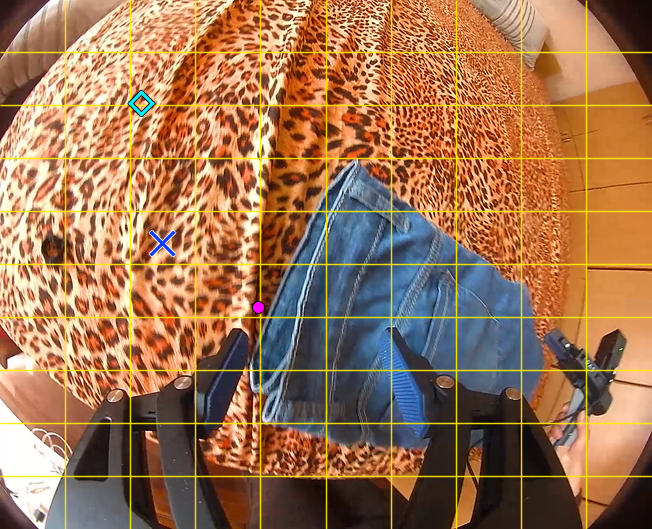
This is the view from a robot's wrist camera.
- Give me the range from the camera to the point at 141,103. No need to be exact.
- 14cm
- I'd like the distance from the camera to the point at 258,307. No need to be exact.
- 18cm
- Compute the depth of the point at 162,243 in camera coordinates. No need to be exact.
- 16cm
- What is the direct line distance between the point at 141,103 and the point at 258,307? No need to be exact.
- 20cm
